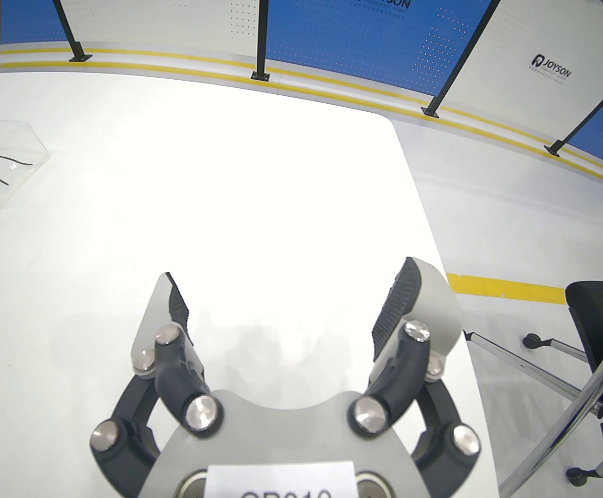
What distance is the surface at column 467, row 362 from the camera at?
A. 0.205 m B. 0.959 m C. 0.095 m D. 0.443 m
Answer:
A.
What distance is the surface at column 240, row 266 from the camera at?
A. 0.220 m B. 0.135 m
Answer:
A.
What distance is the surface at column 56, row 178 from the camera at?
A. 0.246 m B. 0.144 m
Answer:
A.
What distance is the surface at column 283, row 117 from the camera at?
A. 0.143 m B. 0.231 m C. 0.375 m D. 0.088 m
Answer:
C.
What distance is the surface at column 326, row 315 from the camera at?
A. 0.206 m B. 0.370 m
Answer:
A.
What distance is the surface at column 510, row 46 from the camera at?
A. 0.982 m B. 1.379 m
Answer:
B.
